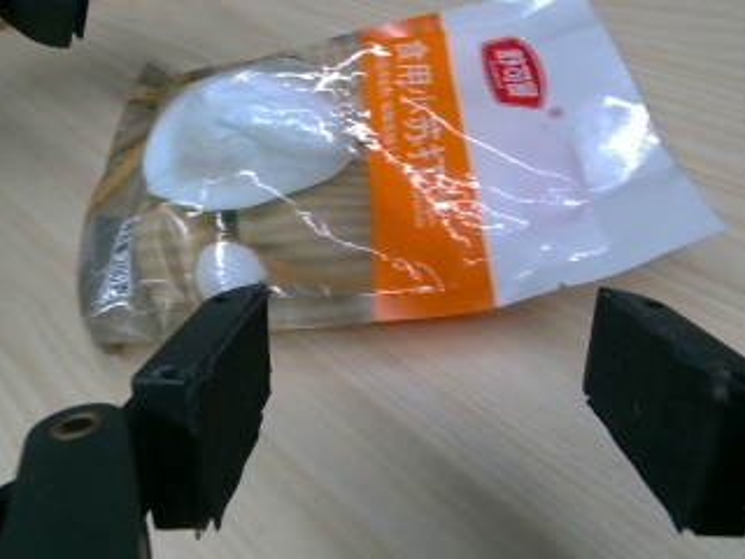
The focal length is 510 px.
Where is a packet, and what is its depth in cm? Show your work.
Pixel: (415, 168)
Opposite edges: (84, 234), (651, 124)
Span in pixels = √((651 - 84)² + (234 - 124)²) = 578 px
Real span ≈ 20.7 cm
Distance from the camera = focal length · real span / span in pixels = 510 · 20.7 / 578 = 18.3 cm
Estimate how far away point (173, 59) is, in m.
0.275
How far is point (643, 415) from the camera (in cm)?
8.1
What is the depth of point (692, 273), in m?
0.161
